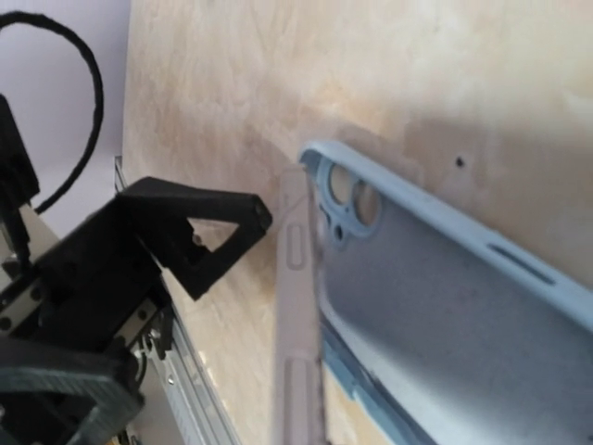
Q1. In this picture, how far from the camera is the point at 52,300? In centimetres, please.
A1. Close to 19.8cm.

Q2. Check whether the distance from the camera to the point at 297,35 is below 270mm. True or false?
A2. True

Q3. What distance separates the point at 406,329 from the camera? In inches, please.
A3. 5.8in.

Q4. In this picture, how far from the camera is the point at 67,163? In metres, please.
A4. About 0.613m from the camera.

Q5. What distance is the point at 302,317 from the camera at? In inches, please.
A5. The camera is 3.1in from the point at 302,317.

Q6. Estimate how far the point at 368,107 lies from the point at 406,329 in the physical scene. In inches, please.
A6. Around 2.9in, point to point.

